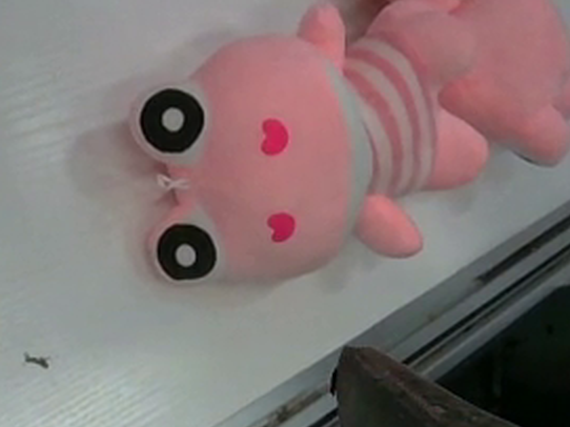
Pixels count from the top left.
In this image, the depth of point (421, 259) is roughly 0.53 m.
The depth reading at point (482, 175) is 0.58 m.
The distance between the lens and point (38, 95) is 0.38 m.
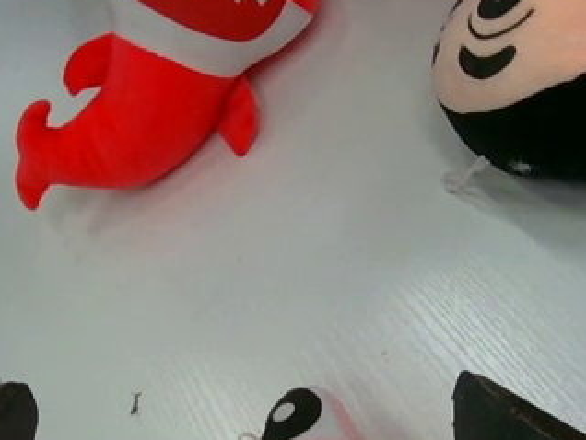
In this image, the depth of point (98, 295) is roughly 0.42 m.
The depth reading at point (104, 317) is 0.41 m.
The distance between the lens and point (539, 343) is 0.31 m.
